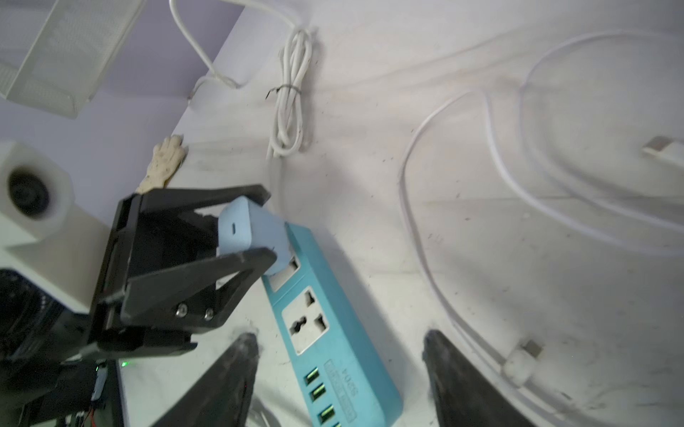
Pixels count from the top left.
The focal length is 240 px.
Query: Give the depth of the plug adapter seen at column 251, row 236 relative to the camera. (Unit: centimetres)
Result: approximately 15.8 centimetres
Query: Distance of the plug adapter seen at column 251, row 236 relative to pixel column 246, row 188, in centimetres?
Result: approximately 4.3 centimetres
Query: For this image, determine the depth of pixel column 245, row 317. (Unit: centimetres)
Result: approximately 25.0 centimetres
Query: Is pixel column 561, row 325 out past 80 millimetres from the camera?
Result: yes
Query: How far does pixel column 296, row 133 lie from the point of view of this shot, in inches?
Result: approximately 11.4 inches
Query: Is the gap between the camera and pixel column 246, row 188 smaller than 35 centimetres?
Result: yes
